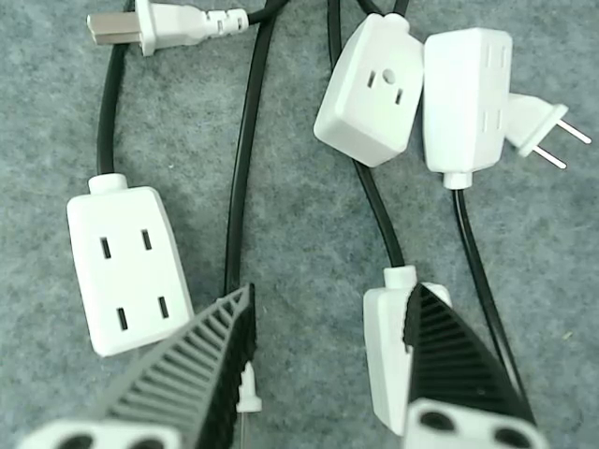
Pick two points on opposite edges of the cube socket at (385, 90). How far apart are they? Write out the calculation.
Actual size ≈ 3.3 cm
Opposite edges: (333, 72), (418, 102)
Size in the image = √((418 − 333)² + (102 − 72)²) = 90 px
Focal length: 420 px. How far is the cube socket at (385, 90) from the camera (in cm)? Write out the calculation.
Depth = focal length × actual size ÷ size in the image = 420 × 3.3 ÷ 90 = 15.4 cm
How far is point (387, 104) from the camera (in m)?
0.149
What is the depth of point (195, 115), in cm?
16.2
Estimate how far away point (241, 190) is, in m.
0.159
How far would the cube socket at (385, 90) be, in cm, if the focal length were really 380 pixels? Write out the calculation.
Depth = focal length × actual size ÷ size in the image = 380 × 3.3 ÷ 90 = 13.9 cm
